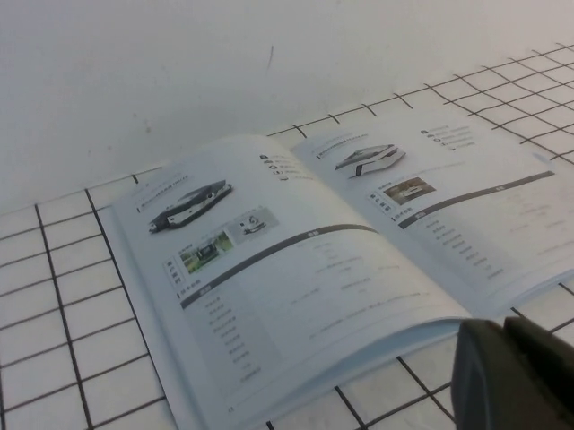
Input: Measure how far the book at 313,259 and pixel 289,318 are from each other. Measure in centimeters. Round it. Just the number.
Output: 6
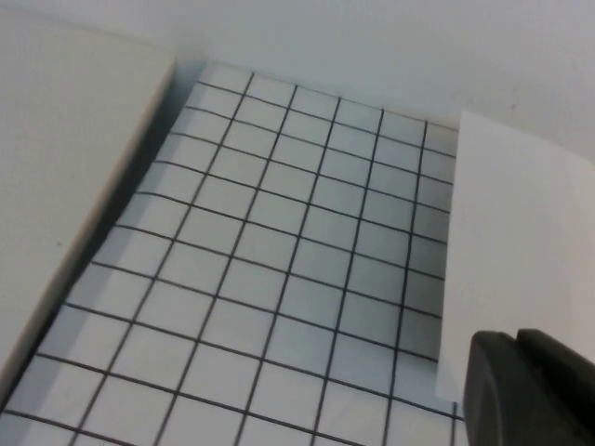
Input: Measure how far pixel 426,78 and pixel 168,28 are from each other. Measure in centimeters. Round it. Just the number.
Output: 29
